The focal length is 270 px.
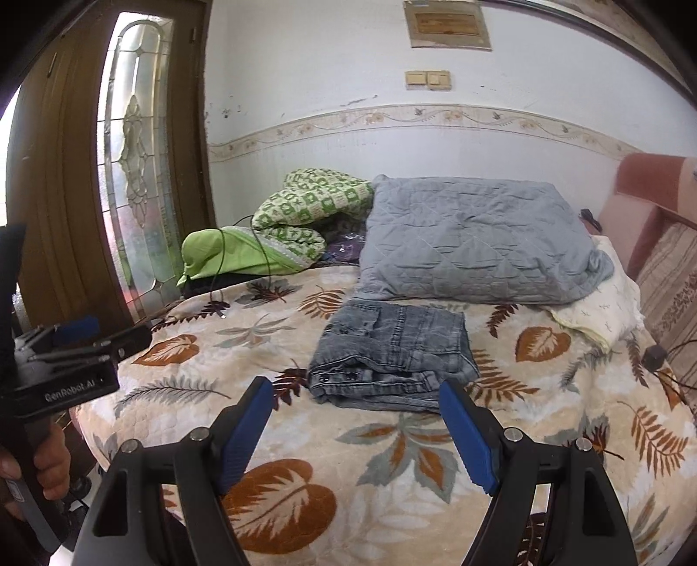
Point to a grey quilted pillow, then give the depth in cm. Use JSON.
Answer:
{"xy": [475, 244], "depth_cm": 54.5}

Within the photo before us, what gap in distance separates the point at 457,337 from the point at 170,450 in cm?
36.9

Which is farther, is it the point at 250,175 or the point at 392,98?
the point at 250,175

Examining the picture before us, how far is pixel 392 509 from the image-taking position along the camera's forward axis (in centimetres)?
20.6

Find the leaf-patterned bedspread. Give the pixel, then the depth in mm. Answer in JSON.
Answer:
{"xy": [305, 436], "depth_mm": 296}

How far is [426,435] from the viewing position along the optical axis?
288 millimetres

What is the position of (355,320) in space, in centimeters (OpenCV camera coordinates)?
(0.3, 2.1, 44.1)

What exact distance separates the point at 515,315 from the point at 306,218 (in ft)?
1.993

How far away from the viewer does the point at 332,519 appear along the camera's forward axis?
20.0cm

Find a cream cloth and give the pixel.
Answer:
(606, 314)

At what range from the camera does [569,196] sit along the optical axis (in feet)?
2.369

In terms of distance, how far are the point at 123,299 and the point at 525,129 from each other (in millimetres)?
1635

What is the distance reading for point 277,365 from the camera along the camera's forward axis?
41.7 cm

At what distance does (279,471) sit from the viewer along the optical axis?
0.248m

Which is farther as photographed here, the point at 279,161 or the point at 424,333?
the point at 279,161

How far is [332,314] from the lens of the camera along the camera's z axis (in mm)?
583

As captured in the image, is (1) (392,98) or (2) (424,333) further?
(1) (392,98)

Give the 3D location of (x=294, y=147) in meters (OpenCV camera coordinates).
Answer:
(-0.252, -0.685, 0.984)

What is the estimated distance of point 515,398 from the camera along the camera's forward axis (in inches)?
12.17

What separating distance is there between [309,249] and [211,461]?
2.341 feet
